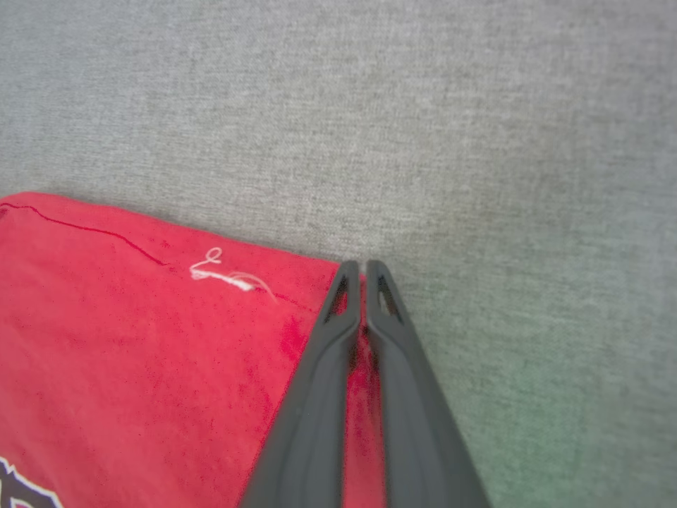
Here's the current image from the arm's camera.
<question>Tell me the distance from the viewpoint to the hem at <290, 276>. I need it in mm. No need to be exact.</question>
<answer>116 millimeters.</answer>
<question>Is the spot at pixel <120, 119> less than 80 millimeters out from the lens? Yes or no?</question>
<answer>No.</answer>
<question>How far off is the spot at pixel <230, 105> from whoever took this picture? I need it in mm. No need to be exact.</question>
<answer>About 137 millimeters from the camera.</answer>
